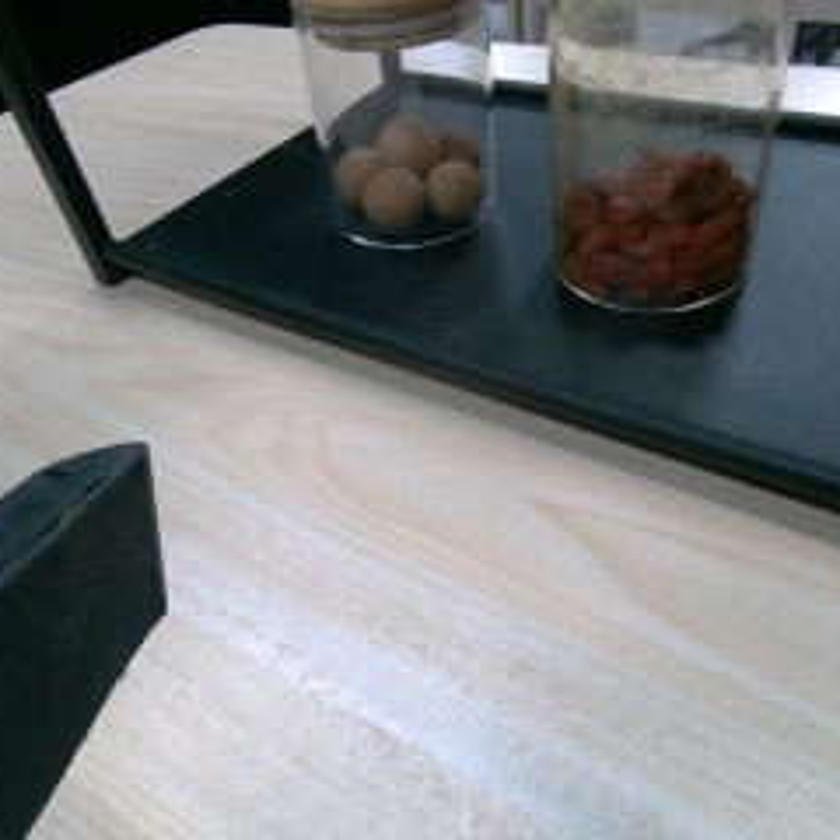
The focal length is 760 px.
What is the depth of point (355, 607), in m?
0.179
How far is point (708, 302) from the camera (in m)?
0.237
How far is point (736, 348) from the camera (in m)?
0.222
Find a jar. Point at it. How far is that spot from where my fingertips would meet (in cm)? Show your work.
Where the fingertips would meet: at (496, 464), depth ≈ 11.2 cm
Jar: at (666, 64), depth ≈ 18.9 cm
Ahead = object depth − fingertip depth = 18.9 − 11.2 = 7.7 cm
Right of the fingertips ≈ 4.9 cm
Down from the fingertips ≈ -9.5 cm
Distance = √(ahead² + right² + down²) = √(7.7² + 4.9² + (-9.5)²) = 13.2 cm
